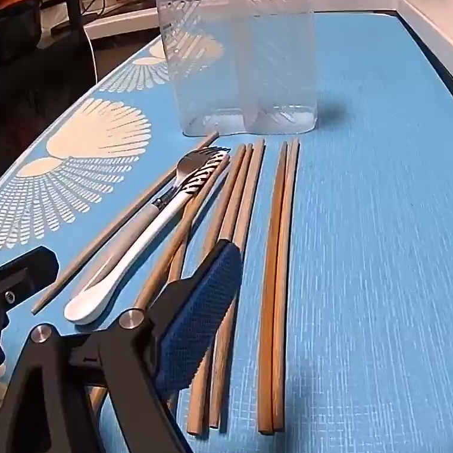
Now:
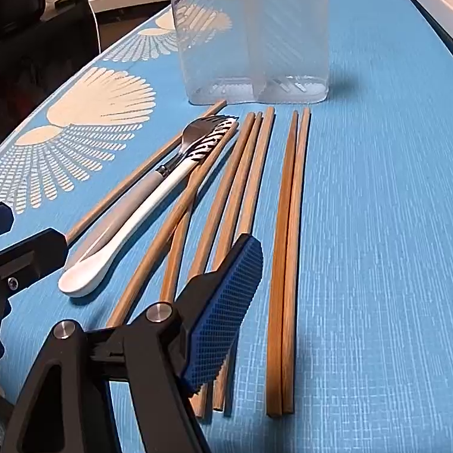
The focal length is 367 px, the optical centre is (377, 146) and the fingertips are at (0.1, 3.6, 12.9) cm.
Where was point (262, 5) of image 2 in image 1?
[252, 32]
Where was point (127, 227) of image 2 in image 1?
[126, 258]
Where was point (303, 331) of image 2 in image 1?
[291, 354]
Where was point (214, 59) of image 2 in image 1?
[206, 90]
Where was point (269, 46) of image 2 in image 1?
[258, 76]
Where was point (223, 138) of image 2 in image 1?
[215, 170]
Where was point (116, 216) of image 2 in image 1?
[116, 248]
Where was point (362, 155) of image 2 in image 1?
[349, 184]
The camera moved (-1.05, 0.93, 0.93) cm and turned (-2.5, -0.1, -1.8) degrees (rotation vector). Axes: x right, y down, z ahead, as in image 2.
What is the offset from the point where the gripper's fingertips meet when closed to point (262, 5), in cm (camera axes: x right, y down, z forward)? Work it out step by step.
Match in image 1: (252, 32)
Lens distortion: too large to triangulate
Estimated depth ≈ 27.9 cm
Right of the camera ≈ -9.5 cm
Down from the camera ≈ -11.7 cm
From the fingertips = (right, down, depth) - fingertips = (-9.5, -11.7, 27.9) - (0.1, 3.6, 12.9) = (-9.6, -15.3, 15.0) cm
Is that point where the fingertips would close? no
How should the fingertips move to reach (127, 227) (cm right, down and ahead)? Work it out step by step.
Match in image 1: (126, 258)
Lens distortion: too large to triangulate
Estimated depth ≈ 17.7 cm
Right of the camera ≈ -14.9 cm
Down from the camera ≈ 4.9 cm
From the fingertips = (right, down, depth) - fingertips = (-14.9, 4.9, 17.7) - (0.1, 3.6, 12.9) = (-15.0, 1.3, 4.8) cm
Is that point where the fingertips would close? no
